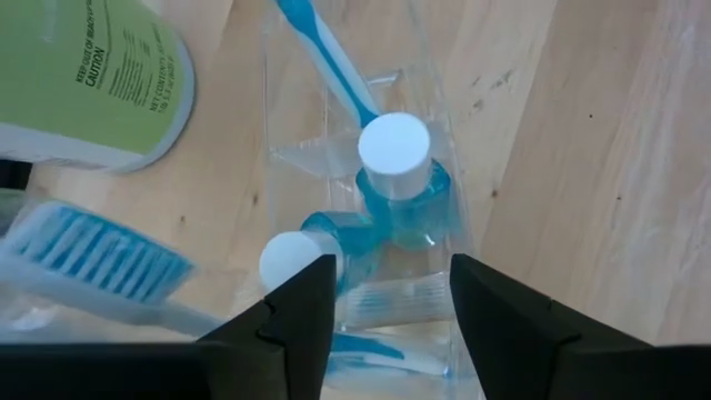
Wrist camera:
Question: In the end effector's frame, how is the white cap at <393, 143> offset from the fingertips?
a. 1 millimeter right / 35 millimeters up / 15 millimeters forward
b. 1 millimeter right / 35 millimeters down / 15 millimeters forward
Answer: a

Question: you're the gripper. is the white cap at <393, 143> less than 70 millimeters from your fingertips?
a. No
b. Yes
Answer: b

